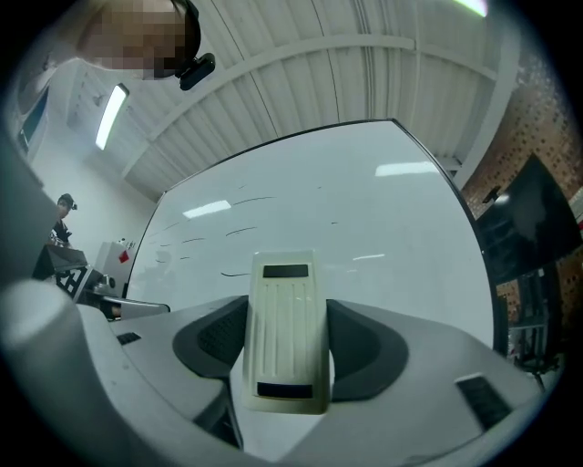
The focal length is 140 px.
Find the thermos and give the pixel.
I can't spot any thermos.
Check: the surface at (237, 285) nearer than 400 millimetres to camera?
Yes.
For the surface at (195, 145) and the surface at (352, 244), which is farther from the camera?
It would be the surface at (195, 145).
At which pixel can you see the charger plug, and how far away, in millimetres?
I can't tell, because I don't see any charger plug.
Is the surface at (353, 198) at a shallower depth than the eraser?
No.
